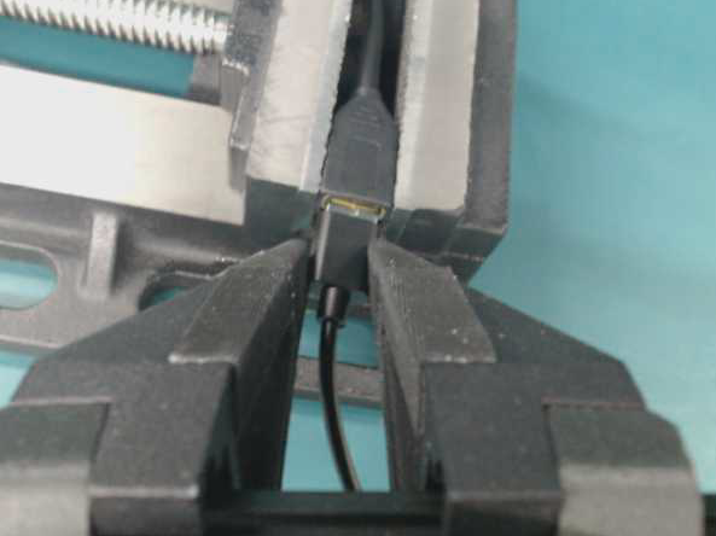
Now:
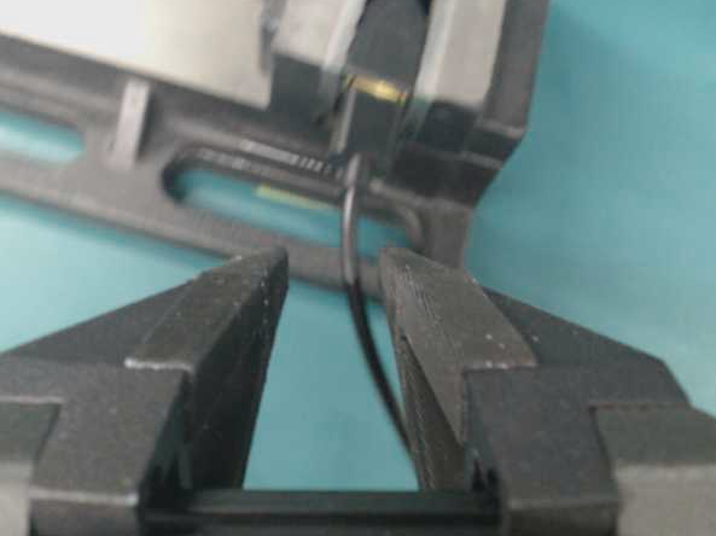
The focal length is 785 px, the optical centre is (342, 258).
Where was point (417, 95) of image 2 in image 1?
[396, 205]
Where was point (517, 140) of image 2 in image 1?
[498, 237]
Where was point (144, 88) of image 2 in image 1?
[113, 216]
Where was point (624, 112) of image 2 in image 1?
[594, 176]
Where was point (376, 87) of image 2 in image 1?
[353, 203]
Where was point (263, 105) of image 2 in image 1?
[239, 222]
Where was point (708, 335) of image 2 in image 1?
[704, 398]
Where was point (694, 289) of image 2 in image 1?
[685, 351]
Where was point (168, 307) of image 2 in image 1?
on the gripper
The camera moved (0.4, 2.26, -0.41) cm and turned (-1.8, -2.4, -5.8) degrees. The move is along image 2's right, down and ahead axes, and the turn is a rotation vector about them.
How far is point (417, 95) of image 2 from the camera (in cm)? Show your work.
Match in image 1: (396, 205)
Lens distortion: small
Corrected for the turn = (396, 205) rotated by (1.8, 2.4, 5.8) degrees = (436, 187)
Disparity in y = 187 − 95 = 92 px
Pixels from centre = 187 − 258 = -71 px
Depth = (focal length × move down − pixels from centre × move ahead) / disparity = (785 × 2.26 − (-71) × (-0.41)) / 92 = (1774.1 − 29.11) / 92 = 1744.99 / 92 = 19.0 cm
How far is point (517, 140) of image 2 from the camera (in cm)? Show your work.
Match in image 1: (498, 237)
Lens distortion: small
Corrected for the turn = (498, 237) rotated by (1.8, 2.4, 5.8) degrees = (535, 230)
Disparity in y = 230 − 140 = 90 px
Pixels from centre = 230 − 258 = -28 px
Depth = (focal length × move down − pixels from centre × move ahead) / disparity = (785 × 2.26 − (-28) × (-0.41)) / 90 = (1774.1 − 11.48) / 90 = 1762.62 / 90 = 19.6 cm
